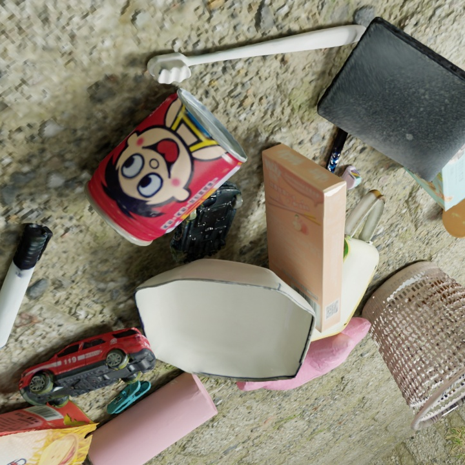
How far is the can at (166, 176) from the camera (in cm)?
40.4
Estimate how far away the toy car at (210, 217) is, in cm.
50.0
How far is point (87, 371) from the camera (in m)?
0.533
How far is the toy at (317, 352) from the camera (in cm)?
80.1
